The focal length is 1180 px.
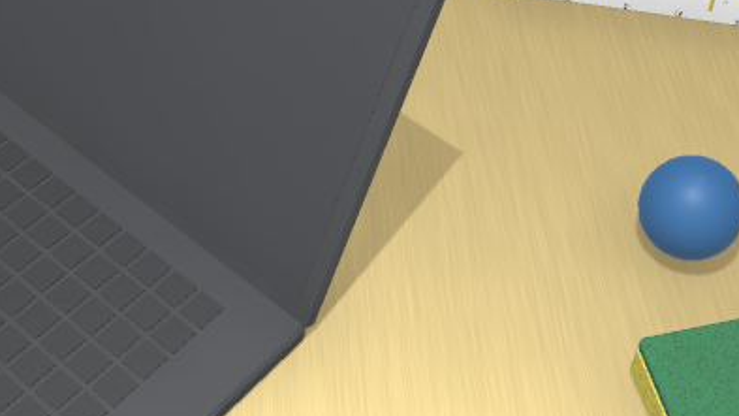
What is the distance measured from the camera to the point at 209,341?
59.4cm

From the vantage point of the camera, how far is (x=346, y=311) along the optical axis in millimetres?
620

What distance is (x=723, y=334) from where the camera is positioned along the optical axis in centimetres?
58.1

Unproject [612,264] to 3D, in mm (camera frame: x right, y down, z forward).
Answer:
(132, 31, 641)

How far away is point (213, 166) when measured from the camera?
610mm

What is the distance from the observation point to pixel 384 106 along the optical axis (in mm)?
542

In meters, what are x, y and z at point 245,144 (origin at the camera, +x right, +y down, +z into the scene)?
(-0.062, -0.032, 0.594)

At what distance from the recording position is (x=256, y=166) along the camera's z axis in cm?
59.3

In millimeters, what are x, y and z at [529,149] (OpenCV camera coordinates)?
(94, -34, 689)

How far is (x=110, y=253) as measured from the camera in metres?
0.624

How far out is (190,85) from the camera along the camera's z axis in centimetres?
60.6

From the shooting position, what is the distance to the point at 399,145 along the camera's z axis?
0.689 meters
